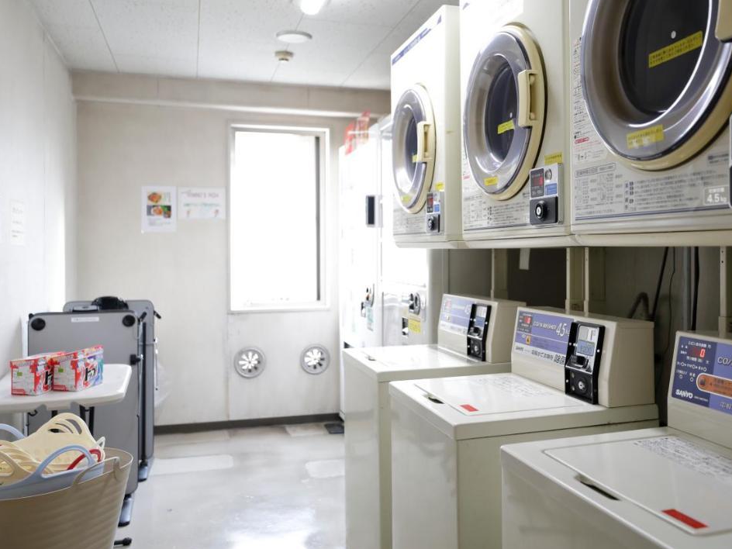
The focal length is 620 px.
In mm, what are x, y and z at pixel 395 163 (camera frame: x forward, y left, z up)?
(2905, -140, 525)

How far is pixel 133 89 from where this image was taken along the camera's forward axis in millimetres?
4811

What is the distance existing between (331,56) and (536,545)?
369 centimetres

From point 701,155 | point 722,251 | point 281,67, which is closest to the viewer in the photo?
point 701,155

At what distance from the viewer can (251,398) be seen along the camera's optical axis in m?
5.16

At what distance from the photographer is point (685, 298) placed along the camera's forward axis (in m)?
1.84

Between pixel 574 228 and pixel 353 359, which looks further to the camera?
pixel 353 359

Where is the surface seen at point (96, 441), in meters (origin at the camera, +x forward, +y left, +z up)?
(2.43, 1.01, -0.63)

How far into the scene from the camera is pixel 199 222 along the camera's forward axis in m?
5.02

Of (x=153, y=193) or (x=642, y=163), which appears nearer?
(x=642, y=163)

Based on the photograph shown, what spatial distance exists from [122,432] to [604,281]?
281cm

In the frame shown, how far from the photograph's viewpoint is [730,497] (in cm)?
104

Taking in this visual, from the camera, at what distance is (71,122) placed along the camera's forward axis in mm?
4666

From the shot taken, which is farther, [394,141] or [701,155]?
[394,141]

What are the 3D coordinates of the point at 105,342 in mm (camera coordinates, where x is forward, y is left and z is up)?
(3456, 1398, -362)

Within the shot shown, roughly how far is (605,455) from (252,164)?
4.43 metres

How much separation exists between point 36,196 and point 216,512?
2.01 m

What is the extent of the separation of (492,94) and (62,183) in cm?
327

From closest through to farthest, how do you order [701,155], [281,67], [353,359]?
[701,155] → [353,359] → [281,67]

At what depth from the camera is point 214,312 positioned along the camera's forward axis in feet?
16.6

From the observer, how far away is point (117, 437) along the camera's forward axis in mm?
3643

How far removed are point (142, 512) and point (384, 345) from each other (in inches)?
63.4

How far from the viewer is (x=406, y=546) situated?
1.94 meters
